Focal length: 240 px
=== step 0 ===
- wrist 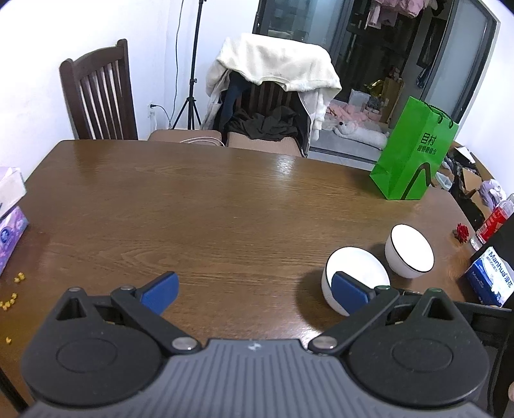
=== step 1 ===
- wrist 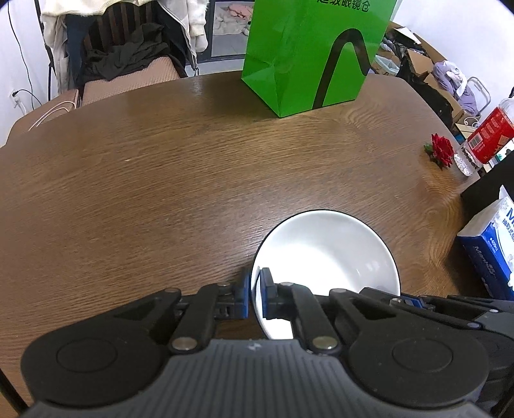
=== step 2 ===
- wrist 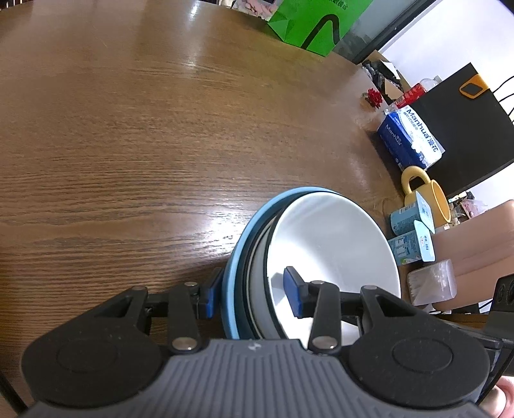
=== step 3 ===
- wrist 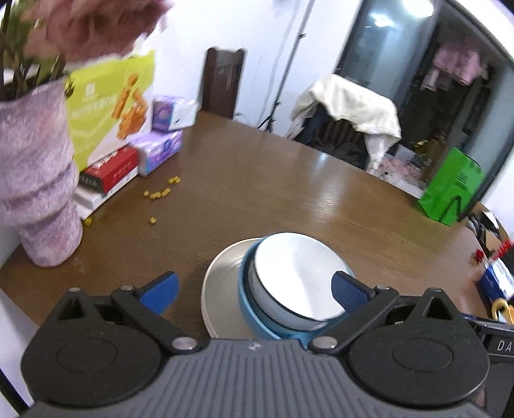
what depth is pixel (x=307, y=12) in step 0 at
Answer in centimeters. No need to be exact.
132 centimeters
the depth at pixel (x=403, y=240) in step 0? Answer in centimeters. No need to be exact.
43 centimeters
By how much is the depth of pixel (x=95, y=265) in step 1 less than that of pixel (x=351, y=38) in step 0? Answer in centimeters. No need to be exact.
246 centimeters
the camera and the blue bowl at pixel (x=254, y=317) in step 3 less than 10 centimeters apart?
Nope
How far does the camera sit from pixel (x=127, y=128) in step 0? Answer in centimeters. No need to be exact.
94 centimeters
